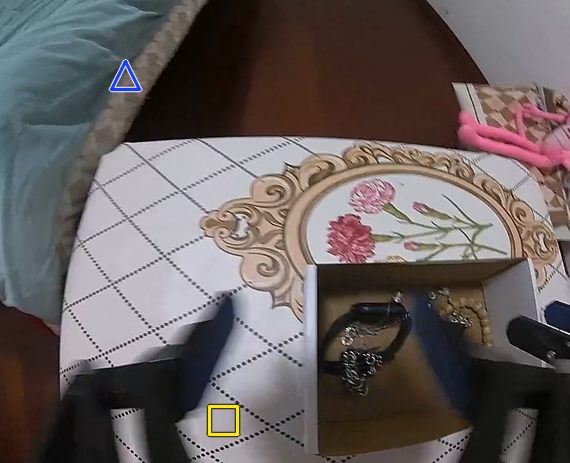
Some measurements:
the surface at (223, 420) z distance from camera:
20 cm
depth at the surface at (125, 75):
37 cm
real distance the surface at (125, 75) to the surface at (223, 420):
48 cm
